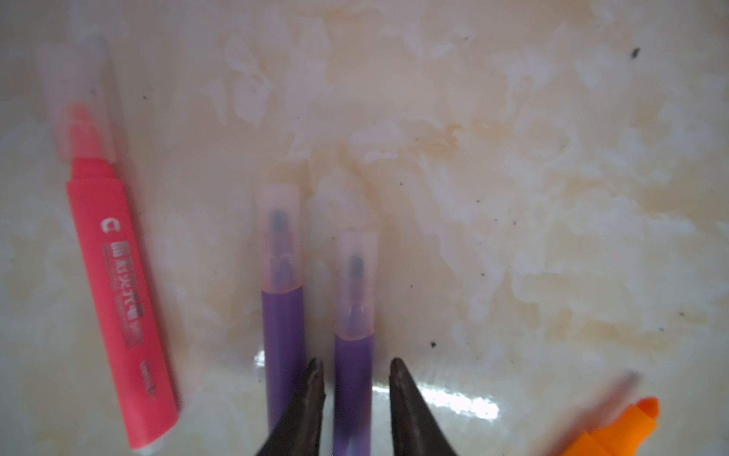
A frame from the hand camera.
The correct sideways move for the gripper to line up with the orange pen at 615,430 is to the right.
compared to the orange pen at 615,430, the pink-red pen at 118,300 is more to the left in this shot.
